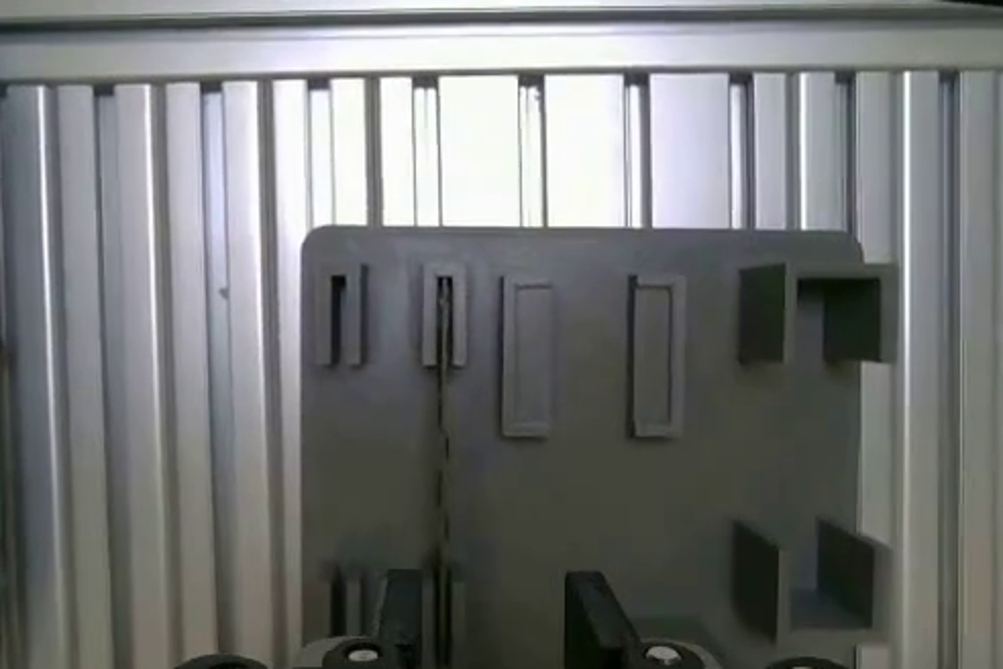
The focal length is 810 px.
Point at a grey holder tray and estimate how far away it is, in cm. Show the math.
Position in the image: (651, 392)
Edge pixels: (305, 515), (856, 518)
Size in the image = √((856 − 305)² + (518 − 515)²) = 551 px
Real size ≈ 20.6 cm
Distance = focal length × real size ÷ size in the image = 810 × 20.6 ÷ 551 = 30.3 cm
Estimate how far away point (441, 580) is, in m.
0.291
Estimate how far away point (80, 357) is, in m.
0.299
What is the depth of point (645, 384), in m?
0.288
